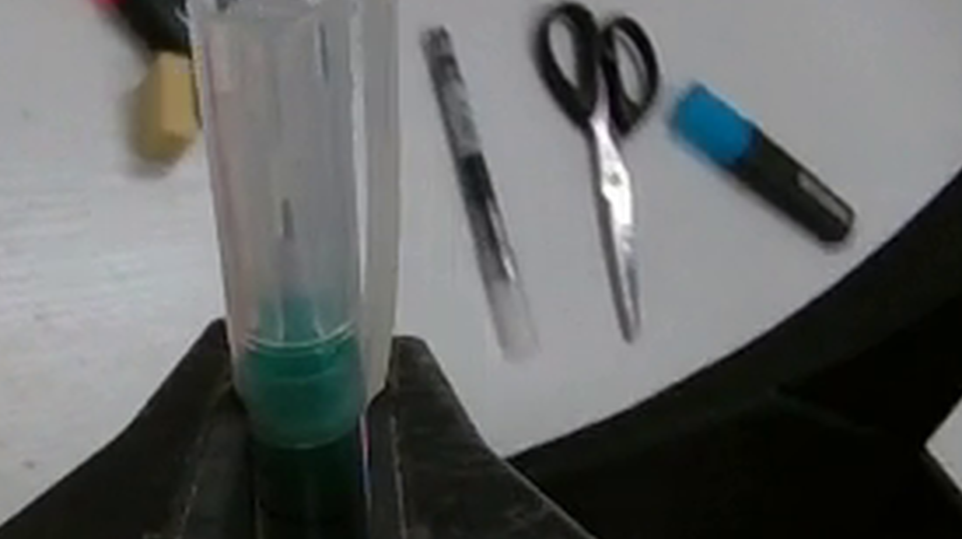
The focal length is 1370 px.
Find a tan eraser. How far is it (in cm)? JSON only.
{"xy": [166, 124], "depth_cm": 47.1}
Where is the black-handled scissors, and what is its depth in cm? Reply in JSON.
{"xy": [599, 64], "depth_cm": 61.2}
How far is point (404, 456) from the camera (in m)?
0.103
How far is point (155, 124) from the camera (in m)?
0.475
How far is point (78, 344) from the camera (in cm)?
44.2
